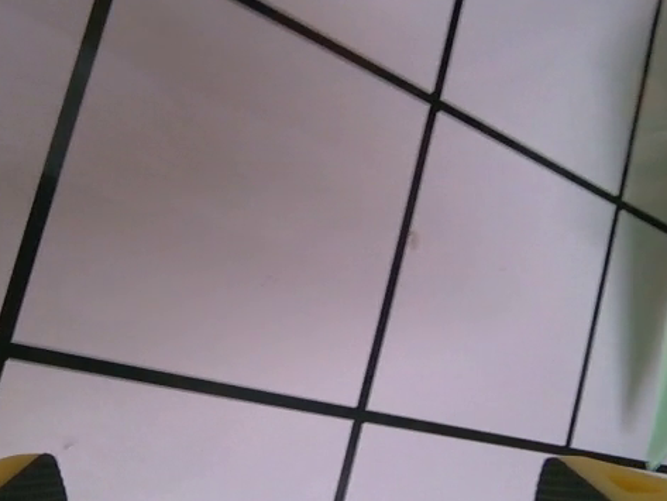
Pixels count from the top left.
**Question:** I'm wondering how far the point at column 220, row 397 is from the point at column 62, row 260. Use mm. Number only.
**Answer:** 53

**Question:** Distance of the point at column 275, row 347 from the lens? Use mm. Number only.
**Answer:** 151

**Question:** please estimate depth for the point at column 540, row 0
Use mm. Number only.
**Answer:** 206

